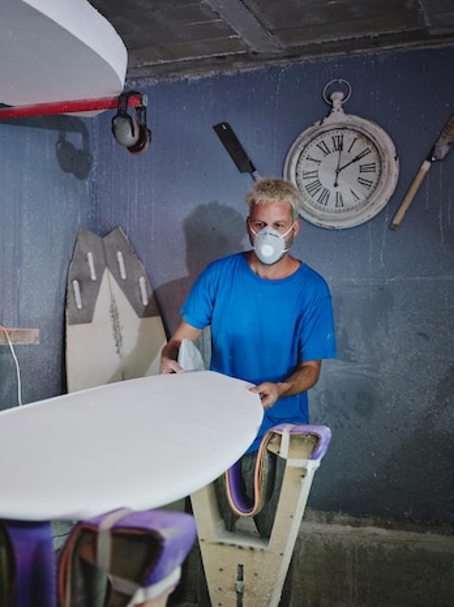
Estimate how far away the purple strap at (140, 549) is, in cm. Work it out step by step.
Endpoints: (68, 539), (196, 539)
Physical size ≈ 17.8 cm
Apparent size = 196 − 68 = 128 px
Focal length ≈ 680 px
Depth = focal length × physical size ÷ apparent size = 680 × 17.8 ÷ 128 = 94.6 cm
